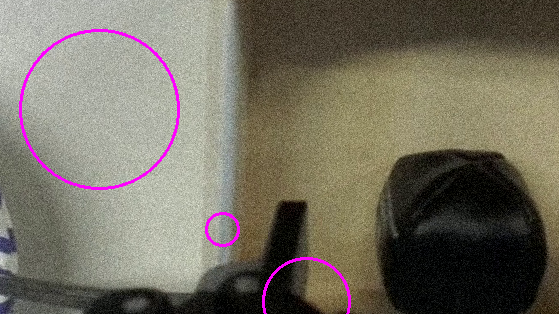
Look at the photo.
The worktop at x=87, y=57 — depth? roughly 0.222 metres
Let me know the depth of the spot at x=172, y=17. roughly 0.216 metres
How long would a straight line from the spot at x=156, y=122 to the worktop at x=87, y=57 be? roughly 0.031 metres
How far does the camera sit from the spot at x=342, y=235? roughly 0.236 metres
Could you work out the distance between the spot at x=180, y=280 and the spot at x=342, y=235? roughly 0.065 metres
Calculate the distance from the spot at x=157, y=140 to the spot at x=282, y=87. roughly 0.049 metres
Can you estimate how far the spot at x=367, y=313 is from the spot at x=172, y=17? roughly 0.126 metres
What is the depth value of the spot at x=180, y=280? roughly 0.246 metres
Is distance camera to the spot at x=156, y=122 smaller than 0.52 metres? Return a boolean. true
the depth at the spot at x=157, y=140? roughly 0.230 metres
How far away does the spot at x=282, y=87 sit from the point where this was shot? roughly 0.220 metres
